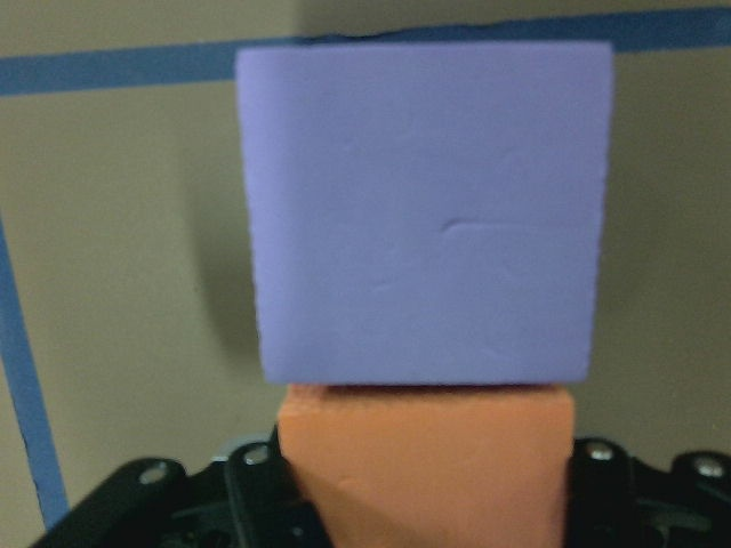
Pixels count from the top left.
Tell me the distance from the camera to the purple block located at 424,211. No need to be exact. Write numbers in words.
Nine centimetres.
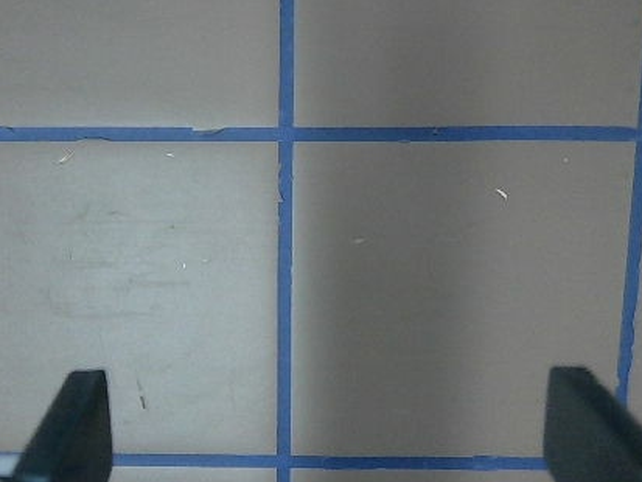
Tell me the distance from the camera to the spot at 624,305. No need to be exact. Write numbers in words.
Fifty-two centimetres.
